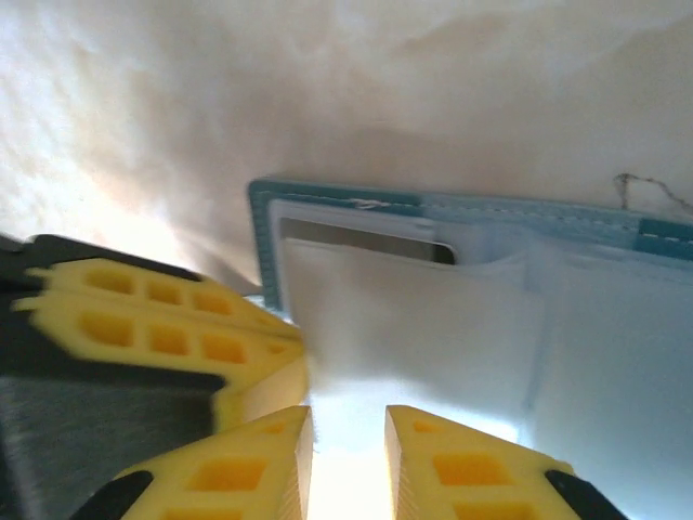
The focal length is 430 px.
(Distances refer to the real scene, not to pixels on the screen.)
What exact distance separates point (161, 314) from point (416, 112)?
7.1 cm

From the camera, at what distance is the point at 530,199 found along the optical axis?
87mm

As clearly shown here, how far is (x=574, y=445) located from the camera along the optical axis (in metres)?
0.097

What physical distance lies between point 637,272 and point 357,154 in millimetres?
66

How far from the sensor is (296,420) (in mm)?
81

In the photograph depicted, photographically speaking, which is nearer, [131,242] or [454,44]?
[454,44]

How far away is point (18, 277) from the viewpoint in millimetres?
81

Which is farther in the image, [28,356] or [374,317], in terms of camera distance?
[374,317]

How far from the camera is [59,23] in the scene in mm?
163

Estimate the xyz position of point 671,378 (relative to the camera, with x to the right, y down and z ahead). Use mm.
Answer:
(63, 22, 82)

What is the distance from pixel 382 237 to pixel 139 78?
0.353ft

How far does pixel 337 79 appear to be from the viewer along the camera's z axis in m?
0.102

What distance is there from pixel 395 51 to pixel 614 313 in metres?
0.070

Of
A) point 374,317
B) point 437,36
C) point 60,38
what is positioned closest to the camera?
point 437,36

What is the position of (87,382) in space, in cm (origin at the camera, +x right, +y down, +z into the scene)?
(-4.1, 1.9, 6.6)

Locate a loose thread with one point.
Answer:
(649,181)

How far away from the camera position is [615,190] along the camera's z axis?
0.077 metres

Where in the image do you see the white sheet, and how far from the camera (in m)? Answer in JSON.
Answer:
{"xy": [412, 314], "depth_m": 0.109}

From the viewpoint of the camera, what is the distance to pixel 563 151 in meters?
0.080
